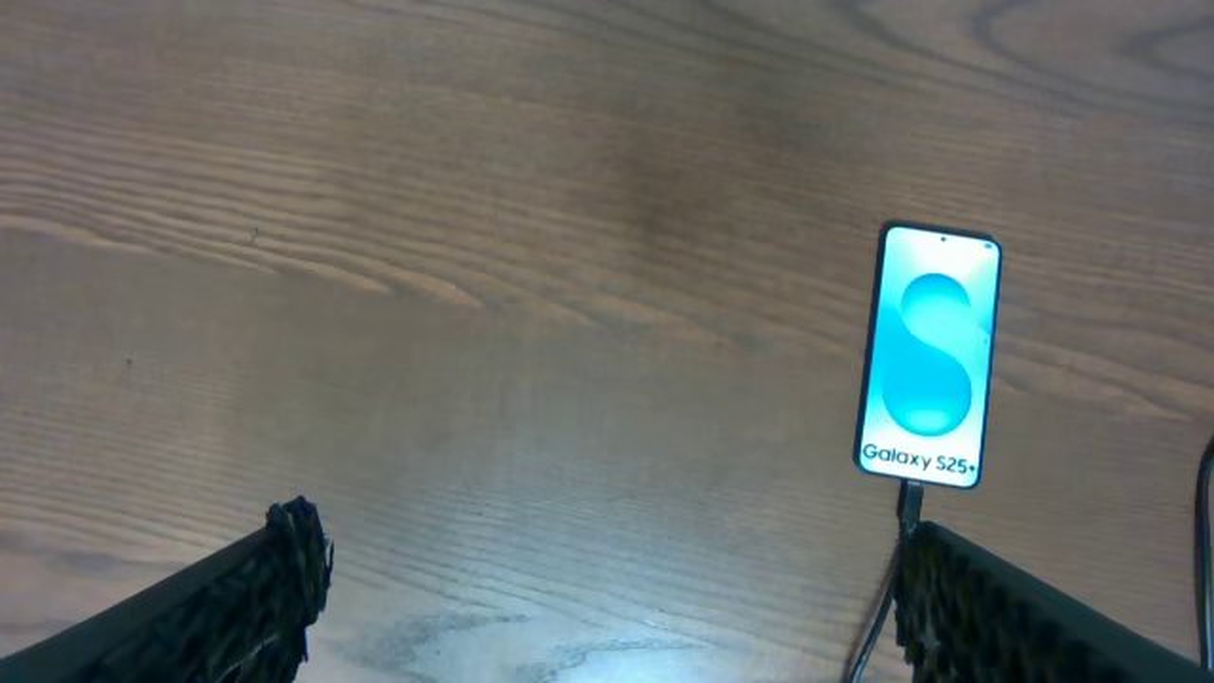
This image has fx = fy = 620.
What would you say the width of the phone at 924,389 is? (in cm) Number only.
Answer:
7
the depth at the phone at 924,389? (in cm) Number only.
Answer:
38
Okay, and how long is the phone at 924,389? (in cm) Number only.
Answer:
16
